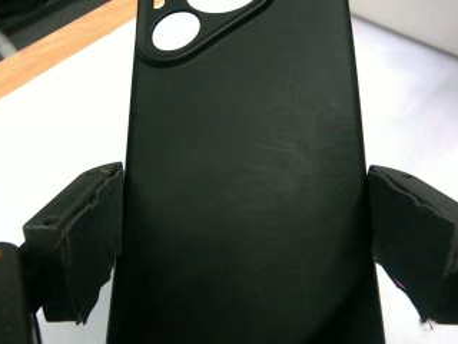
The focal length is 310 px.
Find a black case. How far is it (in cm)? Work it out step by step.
Pixel: (245, 268)
Edge pixels: (127, 170), (363, 172)
Span in pixels = √((363 − 127)² + (172 − 170)²) = 236 px
Real span ≈ 6.6 cm
Depth = focal length × real span ÷ span in pixels = 310 × 6.6 ÷ 236 = 8.7 cm
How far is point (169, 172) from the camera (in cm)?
8.8
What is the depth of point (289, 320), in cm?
7.7
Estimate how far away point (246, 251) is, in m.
0.080
